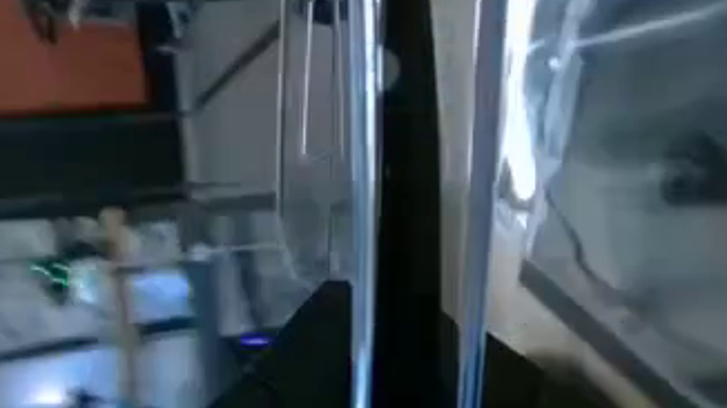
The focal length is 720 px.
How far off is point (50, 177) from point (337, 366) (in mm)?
3515

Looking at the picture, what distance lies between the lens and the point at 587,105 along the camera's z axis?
297mm

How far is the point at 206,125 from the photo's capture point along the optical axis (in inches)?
135.96

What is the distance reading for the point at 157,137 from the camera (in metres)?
3.40

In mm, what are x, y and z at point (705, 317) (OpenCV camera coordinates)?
(117, 39, 256)

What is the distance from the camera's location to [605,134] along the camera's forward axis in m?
0.29

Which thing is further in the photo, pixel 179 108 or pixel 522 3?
pixel 179 108

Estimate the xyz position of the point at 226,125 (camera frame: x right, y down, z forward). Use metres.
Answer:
(-0.666, -0.377, 3.448)

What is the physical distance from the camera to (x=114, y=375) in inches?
122.19

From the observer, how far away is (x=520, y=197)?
1.135 feet

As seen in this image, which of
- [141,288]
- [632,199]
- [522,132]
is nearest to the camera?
[632,199]

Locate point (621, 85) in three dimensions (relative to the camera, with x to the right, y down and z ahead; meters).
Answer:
(0.097, -0.045, 0.279)

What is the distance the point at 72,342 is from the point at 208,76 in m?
1.39

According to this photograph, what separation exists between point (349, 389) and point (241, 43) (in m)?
3.45

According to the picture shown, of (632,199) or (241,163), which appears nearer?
(632,199)

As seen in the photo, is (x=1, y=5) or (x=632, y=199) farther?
(x=1, y=5)

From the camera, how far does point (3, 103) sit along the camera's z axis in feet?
10.49

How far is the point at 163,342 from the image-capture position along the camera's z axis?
10.045 feet

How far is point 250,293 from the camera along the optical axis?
3125 millimetres

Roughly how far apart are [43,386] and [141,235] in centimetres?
79.6

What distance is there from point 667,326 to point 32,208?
333.7cm

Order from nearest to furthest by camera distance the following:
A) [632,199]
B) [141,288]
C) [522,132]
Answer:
[632,199] < [522,132] < [141,288]

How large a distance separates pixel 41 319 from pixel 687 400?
331.8 centimetres
